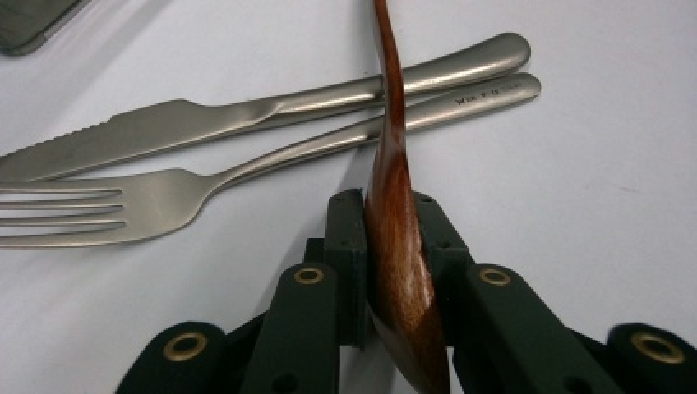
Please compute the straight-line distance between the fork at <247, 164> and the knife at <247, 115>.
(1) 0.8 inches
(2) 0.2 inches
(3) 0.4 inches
1

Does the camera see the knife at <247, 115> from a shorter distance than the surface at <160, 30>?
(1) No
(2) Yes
2

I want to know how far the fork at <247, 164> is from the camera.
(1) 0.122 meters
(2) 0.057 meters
1

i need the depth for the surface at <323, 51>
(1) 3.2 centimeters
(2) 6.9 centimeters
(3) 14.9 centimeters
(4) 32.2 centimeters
3

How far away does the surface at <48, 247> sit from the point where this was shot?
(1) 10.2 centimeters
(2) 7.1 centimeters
1

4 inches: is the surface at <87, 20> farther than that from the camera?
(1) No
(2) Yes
2

